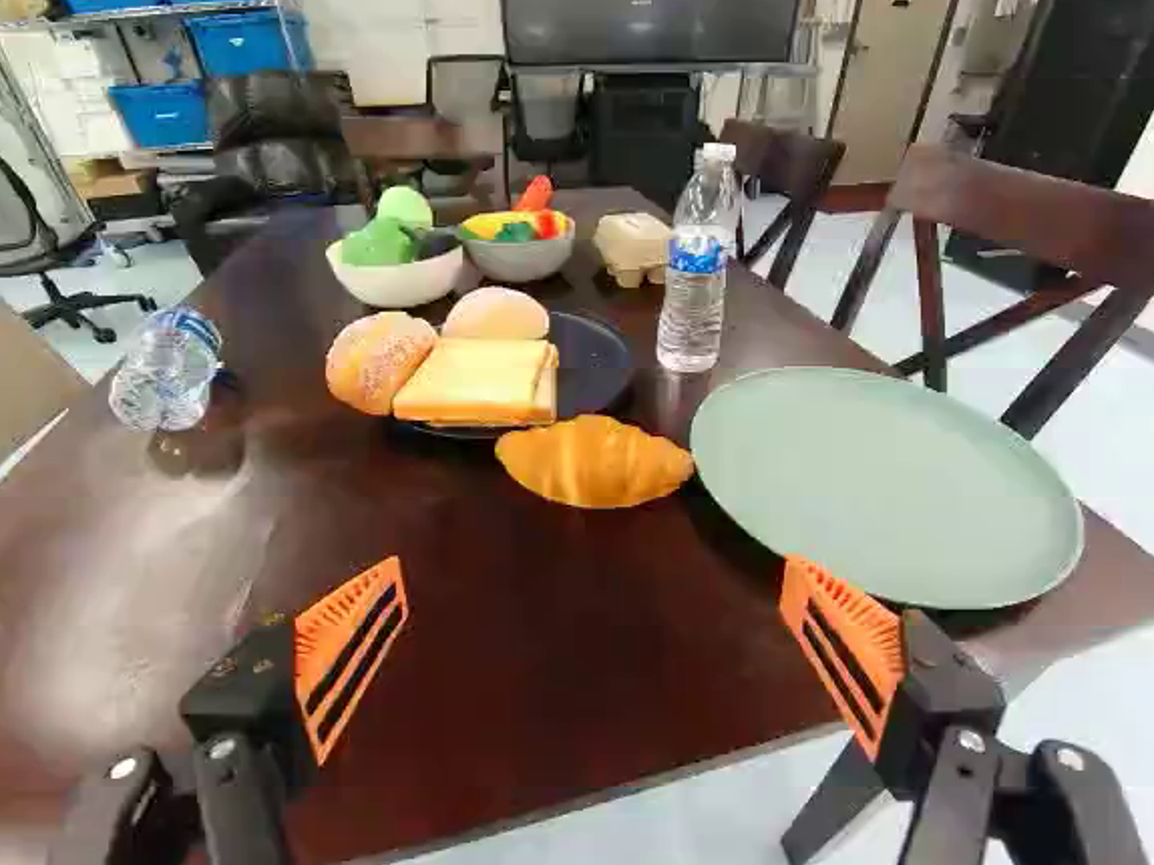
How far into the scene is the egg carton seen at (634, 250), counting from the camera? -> approximately 24.5 inches
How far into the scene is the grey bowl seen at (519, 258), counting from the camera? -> approximately 24.4 inches
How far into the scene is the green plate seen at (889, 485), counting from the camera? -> approximately 13.4 inches
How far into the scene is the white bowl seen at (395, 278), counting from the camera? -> approximately 21.7 inches
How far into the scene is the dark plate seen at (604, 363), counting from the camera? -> approximately 19.0 inches
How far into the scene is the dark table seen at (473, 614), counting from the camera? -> approximately 10.7 inches
